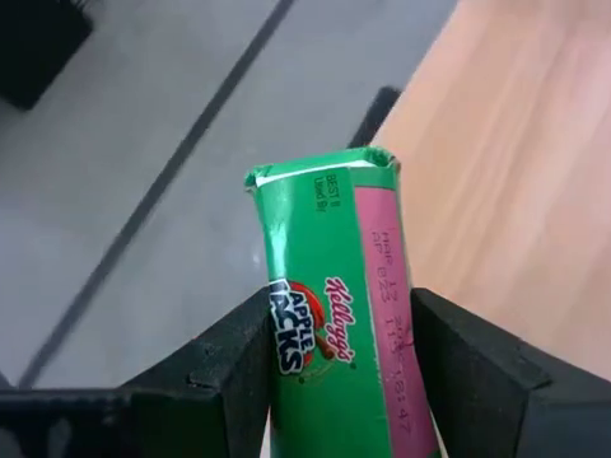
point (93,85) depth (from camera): 201.0 centimeters
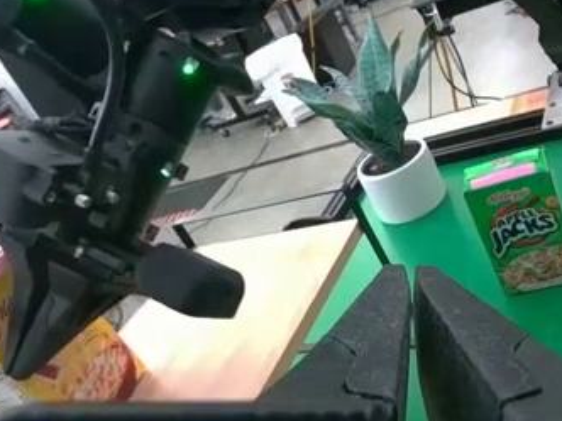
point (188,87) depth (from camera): 32.1 centimeters
